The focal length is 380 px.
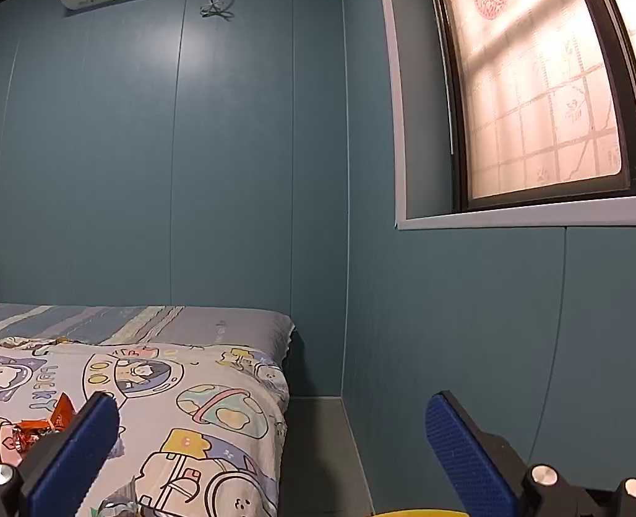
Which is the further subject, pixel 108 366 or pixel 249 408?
pixel 108 366

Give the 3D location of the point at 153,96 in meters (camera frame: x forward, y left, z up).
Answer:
(1.712, 0.826, 0.859)

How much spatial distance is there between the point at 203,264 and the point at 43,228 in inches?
38.40

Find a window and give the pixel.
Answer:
(584,38)

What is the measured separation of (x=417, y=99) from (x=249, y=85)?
106.2cm

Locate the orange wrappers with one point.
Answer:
(46, 425)

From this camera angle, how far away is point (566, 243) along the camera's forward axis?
34.1 cm

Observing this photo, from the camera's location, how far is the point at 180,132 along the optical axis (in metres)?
1.74

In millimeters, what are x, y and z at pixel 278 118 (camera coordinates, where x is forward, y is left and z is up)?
(1768, 182, 686)

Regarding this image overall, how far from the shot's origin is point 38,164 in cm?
167.4

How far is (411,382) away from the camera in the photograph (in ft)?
2.78

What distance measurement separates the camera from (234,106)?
1749mm

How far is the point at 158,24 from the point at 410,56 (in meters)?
1.51

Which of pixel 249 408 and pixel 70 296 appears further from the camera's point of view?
pixel 70 296

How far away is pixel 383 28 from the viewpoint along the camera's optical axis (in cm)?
111.3

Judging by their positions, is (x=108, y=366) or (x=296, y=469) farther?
(x=296, y=469)

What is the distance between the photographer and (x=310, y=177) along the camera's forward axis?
1.79 metres

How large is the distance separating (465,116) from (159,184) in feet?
4.70

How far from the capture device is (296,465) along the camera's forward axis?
1.25 meters
